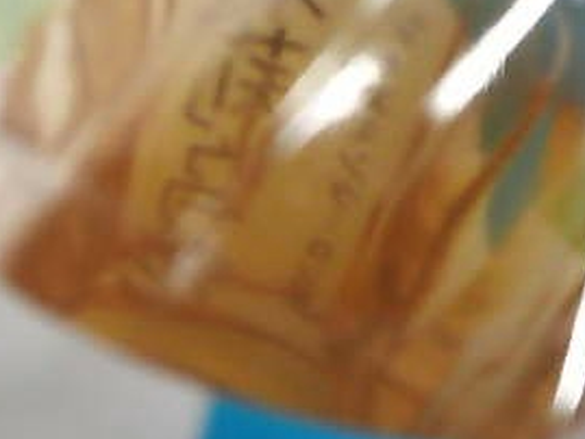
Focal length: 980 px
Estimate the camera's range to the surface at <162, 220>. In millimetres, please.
201 millimetres.
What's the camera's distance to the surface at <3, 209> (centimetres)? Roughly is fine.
20 centimetres.
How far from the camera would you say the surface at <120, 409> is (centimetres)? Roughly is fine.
8 centimetres.
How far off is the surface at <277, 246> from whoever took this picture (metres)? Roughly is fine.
0.20 metres.
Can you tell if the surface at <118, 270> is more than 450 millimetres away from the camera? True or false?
False.
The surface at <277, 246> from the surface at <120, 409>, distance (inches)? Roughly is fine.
5 inches.
